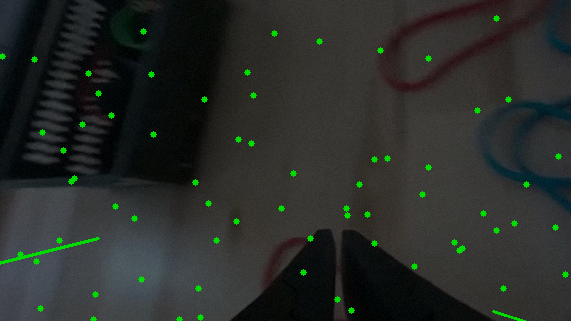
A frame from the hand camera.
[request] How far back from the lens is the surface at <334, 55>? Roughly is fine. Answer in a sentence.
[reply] That's 0.19 m.
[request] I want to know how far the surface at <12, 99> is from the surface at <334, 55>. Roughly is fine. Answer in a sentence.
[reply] I'd say 0.33 m.
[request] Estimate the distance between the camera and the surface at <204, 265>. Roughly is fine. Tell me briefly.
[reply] 0.19 m.
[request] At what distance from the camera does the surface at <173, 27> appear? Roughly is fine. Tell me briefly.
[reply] Roughly 0.19 m from the viewpoint.
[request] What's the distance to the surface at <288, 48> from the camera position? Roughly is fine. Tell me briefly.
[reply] Close to 0.21 m.
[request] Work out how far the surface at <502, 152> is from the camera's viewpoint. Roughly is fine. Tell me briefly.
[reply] 0.14 m, roughly.
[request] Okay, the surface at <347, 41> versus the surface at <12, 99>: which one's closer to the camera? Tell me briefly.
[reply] The surface at <347, 41>, I think.
